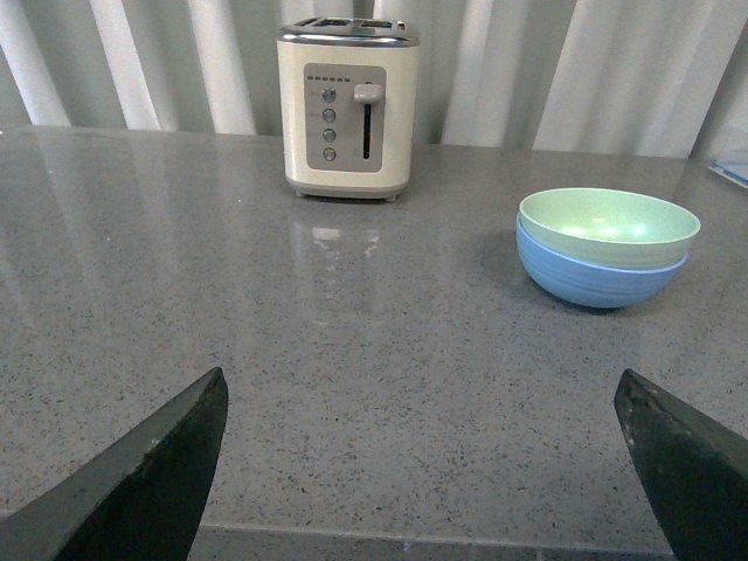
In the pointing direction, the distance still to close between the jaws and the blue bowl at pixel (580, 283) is 22.7 centimeters.
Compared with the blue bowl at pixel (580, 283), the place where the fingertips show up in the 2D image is lower.
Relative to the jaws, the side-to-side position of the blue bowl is 14.7 centimeters right.
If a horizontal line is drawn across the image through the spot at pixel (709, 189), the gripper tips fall below it.
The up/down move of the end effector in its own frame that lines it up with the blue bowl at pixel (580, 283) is 10.3 centimeters down.
